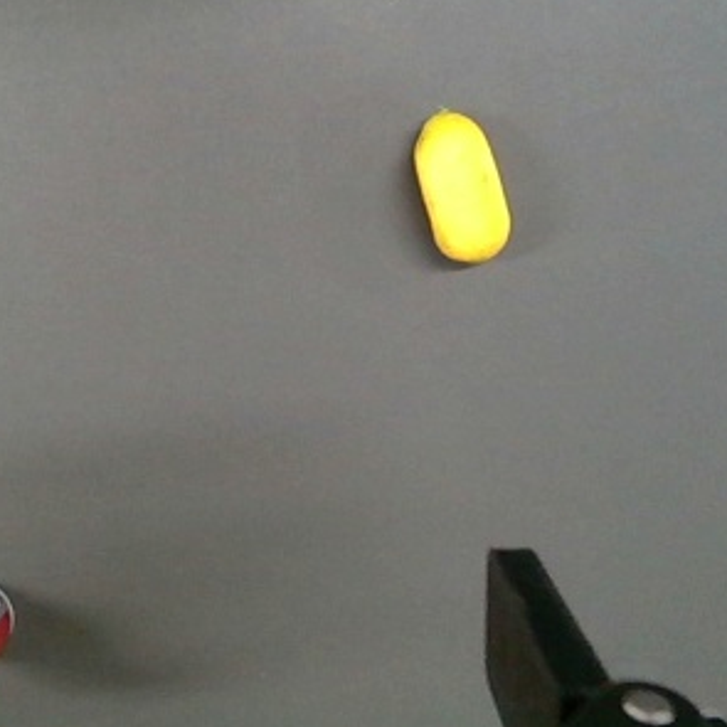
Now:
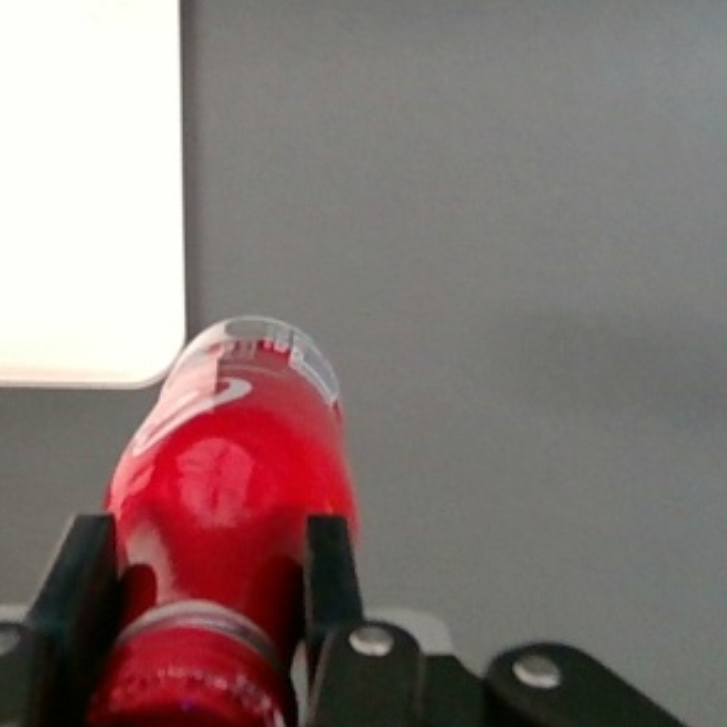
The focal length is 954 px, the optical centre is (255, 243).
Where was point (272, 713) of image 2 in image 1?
moved
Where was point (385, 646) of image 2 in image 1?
on the gripper
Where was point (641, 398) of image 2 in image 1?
[217, 343]
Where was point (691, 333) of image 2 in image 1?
[247, 276]
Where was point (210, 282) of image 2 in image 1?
out of view
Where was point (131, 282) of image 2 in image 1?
out of view
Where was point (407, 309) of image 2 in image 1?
out of view
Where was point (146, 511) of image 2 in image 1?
moved
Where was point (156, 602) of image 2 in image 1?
moved
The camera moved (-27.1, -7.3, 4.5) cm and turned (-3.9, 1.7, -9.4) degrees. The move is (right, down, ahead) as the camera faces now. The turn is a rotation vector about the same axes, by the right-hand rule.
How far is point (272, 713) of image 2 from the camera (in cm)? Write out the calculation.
Same point in image 1: it moved, so can't triangulate
Depth by eye ~ 11.8 cm
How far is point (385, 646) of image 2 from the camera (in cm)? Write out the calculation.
Same point in image 1: it moves with the camera, so can't triangulate
Depth by eye ~ 10.5 cm
